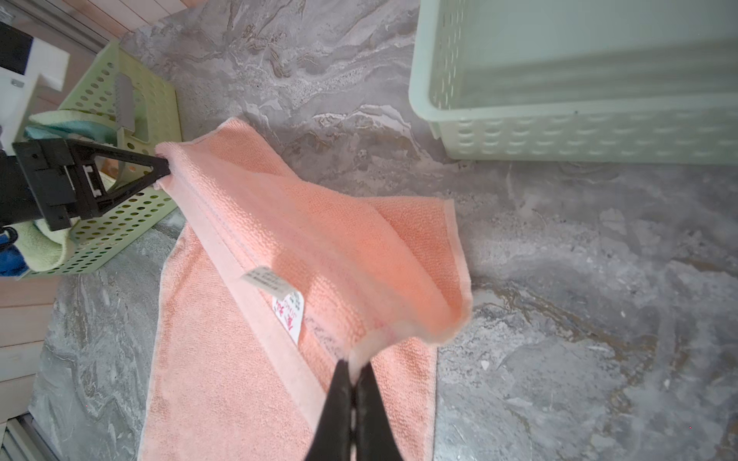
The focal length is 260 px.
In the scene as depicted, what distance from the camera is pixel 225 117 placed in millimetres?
345

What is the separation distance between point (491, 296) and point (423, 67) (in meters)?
0.151

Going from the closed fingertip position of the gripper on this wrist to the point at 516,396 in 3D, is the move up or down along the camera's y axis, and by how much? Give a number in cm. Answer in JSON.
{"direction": "down", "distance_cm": 5.7}

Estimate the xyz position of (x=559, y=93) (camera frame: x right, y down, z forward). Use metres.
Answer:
(0.149, -0.090, 0.185)

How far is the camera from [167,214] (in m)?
0.371

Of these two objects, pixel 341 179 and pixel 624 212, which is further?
pixel 341 179

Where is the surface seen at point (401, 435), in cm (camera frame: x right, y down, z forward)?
(3.8, 15.0, 19.7)

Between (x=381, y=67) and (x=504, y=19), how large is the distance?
0.105 m

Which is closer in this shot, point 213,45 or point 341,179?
point 341,179

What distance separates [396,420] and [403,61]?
29.1 cm

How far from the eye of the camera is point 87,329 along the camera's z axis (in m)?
0.422

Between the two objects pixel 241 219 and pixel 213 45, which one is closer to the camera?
pixel 241 219

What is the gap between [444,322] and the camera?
182 mm

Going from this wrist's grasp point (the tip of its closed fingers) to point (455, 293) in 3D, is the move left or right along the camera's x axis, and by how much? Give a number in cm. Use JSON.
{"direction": "right", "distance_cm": 7.6}

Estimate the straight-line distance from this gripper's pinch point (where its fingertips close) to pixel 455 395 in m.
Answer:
0.138

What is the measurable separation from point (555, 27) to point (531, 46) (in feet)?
0.059

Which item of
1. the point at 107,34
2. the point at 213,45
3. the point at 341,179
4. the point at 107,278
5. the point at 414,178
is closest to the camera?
the point at 414,178

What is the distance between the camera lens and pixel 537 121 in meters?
0.127

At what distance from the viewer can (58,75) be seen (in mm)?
216

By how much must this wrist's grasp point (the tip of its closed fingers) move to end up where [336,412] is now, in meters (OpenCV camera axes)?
(-0.003, -0.004, -0.026)

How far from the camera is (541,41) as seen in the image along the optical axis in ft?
0.638

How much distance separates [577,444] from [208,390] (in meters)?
0.328

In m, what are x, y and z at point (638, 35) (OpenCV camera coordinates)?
(0.189, -0.118, 0.171)

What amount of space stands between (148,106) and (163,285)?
0.225 meters

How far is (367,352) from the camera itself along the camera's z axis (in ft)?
0.300

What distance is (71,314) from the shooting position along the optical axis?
0.453m

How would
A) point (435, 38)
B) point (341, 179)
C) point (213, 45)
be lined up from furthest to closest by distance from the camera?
point (213, 45), point (341, 179), point (435, 38)
